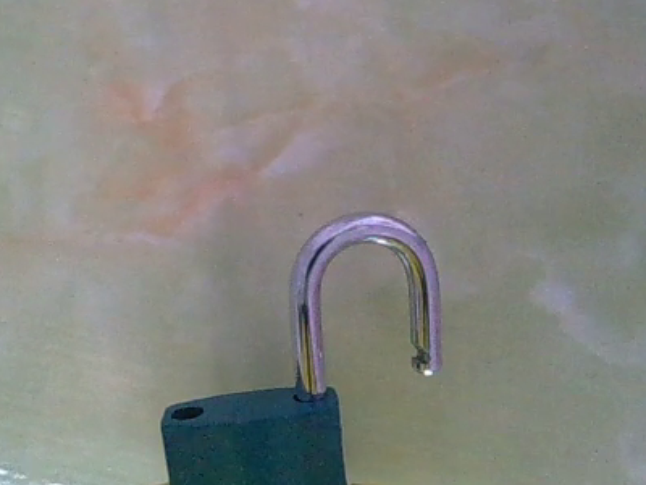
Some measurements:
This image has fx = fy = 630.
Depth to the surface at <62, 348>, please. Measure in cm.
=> 10.5 centimeters
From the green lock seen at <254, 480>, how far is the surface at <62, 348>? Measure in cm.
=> 4.6 centimeters
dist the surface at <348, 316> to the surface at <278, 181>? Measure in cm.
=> 2.5 centimeters
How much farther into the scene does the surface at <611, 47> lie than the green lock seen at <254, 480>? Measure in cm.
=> 2.4 centimeters
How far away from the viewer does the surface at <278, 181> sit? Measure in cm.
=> 10.4 centimeters
